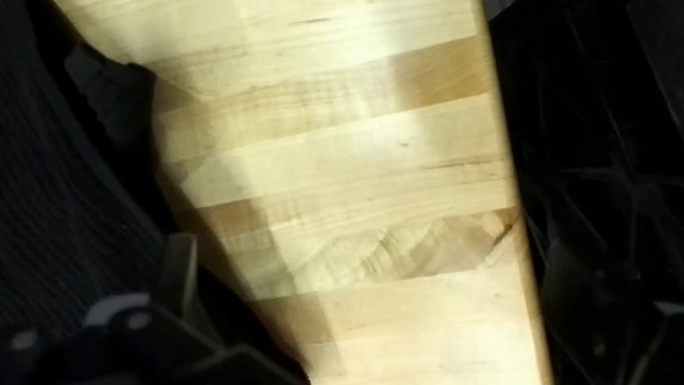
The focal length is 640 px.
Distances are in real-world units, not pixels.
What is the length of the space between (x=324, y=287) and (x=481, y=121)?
0.109 metres

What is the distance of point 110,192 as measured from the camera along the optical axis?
284 mm

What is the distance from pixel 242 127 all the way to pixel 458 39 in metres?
0.109

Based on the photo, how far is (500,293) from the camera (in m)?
0.307

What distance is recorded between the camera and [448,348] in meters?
0.315

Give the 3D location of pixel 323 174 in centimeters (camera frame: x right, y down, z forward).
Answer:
(-1.0, -0.9, 31.3)

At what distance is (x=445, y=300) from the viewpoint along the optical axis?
0.312 meters

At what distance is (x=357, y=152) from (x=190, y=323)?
0.187 metres

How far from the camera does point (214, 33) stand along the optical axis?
0.313 m

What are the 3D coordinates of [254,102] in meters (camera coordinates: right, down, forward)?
(-0.043, -0.044, 0.314)

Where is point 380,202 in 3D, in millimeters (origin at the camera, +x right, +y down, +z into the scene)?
(17, 5, 311)

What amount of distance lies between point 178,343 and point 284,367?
0.215 m

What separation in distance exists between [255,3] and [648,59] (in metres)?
0.300

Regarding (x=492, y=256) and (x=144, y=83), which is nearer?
(x=144, y=83)

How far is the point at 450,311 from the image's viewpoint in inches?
12.28

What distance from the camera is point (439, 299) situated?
31.2cm

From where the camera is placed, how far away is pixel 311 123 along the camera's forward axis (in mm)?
311

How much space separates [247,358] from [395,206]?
218 millimetres

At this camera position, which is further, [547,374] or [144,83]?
[547,374]

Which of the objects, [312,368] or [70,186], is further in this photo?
[312,368]

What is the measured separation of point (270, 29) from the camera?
0.308 meters
